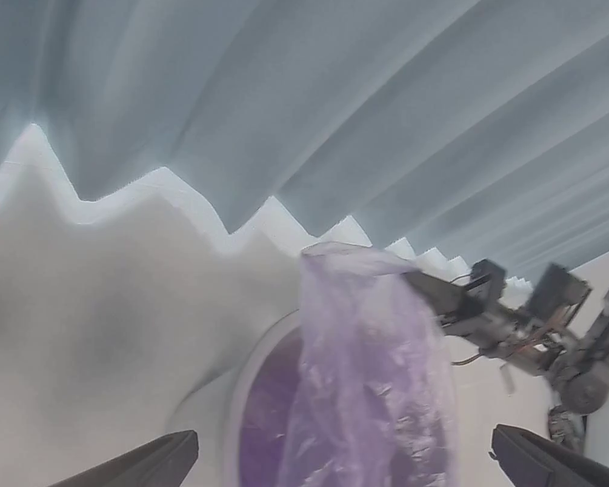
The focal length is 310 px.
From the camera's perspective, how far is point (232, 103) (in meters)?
0.35

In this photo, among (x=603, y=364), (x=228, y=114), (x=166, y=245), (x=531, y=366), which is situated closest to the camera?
(x=603, y=364)

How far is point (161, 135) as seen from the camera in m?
0.38

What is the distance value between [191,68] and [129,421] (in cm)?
38.8

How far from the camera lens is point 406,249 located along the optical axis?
0.82 metres

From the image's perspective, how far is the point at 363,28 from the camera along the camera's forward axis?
260 millimetres

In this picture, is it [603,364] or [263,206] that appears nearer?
[603,364]

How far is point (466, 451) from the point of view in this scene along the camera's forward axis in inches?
23.95

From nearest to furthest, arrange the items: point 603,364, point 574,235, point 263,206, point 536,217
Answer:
1. point 603,364
2. point 263,206
3. point 536,217
4. point 574,235

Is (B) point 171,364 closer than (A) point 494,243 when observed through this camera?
Yes

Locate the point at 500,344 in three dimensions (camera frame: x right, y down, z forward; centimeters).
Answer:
(20.3, 10.2, 27.6)

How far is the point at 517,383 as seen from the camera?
98.7cm

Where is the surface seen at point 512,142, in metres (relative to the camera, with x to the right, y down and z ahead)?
(0.360, -0.188, 0.473)

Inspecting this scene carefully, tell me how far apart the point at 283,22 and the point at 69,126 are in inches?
10.24

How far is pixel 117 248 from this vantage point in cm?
40.2

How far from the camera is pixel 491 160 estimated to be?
505mm

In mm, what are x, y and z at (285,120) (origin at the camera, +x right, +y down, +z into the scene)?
(-22, -134, 336)

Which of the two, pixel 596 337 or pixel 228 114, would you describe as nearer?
pixel 596 337

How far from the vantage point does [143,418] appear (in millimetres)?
310

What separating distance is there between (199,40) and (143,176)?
26.6 centimetres

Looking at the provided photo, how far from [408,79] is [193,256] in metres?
0.39

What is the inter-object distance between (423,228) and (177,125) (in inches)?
23.95

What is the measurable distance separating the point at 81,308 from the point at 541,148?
739 mm
